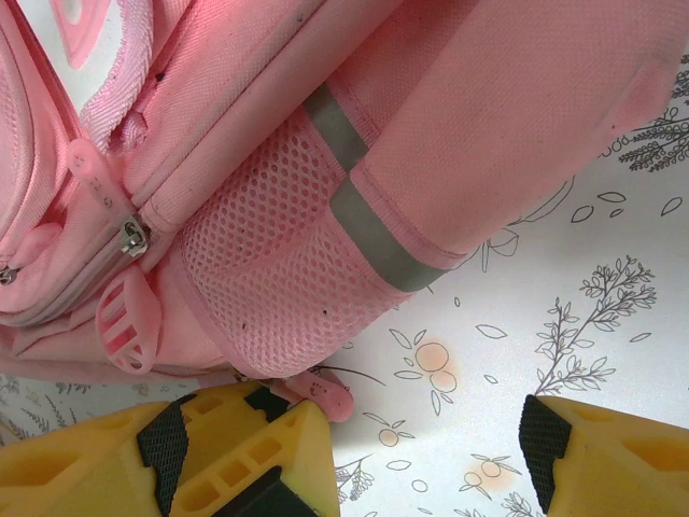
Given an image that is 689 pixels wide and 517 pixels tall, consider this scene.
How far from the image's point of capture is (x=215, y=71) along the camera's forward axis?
0.108 meters

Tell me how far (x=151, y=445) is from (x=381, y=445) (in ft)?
0.377

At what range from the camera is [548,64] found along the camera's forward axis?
75 mm

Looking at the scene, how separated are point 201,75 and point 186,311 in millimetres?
83

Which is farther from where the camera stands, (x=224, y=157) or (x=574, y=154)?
(x=224, y=157)

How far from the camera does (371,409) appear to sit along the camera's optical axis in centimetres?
17.2

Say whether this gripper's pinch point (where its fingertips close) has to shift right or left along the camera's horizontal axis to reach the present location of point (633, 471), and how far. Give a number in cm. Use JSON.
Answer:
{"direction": "right", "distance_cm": 4.0}

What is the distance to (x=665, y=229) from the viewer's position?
0.378 ft

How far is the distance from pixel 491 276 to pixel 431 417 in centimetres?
6.1

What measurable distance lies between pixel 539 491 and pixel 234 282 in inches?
3.86

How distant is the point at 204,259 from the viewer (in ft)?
0.464

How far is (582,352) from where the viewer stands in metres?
0.131

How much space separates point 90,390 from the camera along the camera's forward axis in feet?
0.872

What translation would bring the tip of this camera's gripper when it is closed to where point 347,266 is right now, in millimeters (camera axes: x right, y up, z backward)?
(-1, 34, -11)

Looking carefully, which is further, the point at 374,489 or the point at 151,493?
the point at 374,489

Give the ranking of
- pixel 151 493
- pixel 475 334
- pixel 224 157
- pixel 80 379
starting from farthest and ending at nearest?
1. pixel 80 379
2. pixel 475 334
3. pixel 224 157
4. pixel 151 493

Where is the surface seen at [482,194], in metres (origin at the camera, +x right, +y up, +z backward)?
(0.028, 0.013, -0.087)

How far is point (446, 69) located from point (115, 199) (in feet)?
0.357

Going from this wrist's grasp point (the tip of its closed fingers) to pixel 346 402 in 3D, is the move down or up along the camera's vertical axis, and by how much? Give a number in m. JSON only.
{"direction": "down", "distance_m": 0.022}

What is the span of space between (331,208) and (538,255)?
7.0 centimetres

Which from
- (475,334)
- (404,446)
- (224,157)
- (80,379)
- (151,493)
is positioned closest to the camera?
(151,493)

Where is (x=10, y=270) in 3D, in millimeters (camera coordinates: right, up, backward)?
(-148, -6, -182)

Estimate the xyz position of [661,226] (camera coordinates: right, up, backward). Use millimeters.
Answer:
(87, 9, -115)

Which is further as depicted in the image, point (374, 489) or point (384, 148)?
point (374, 489)

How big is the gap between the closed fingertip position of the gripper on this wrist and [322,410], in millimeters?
77

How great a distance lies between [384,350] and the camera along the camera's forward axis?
16.4 centimetres

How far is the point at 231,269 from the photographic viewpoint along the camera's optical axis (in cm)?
13.7
